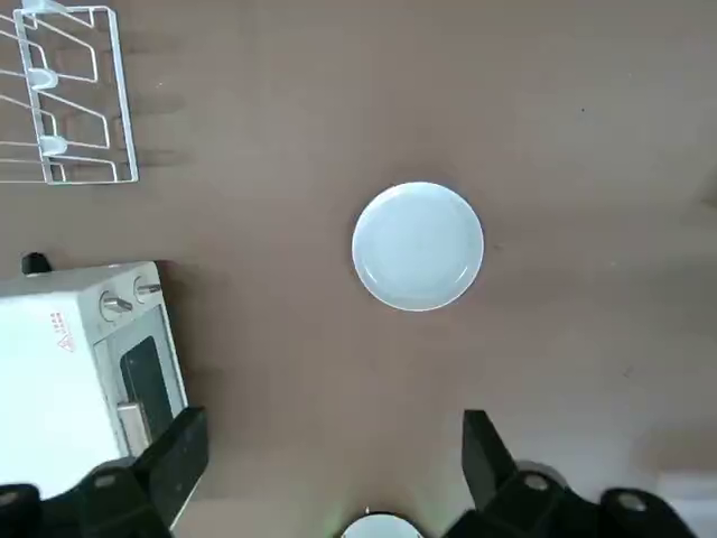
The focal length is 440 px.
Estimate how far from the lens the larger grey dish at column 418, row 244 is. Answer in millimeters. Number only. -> 625
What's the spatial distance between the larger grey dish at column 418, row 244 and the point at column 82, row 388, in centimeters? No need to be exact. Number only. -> 45
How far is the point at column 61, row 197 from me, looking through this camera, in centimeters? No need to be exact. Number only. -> 64
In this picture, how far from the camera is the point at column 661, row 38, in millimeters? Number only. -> 558
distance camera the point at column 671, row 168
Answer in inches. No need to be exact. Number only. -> 23
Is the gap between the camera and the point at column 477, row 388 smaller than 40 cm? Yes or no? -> No.
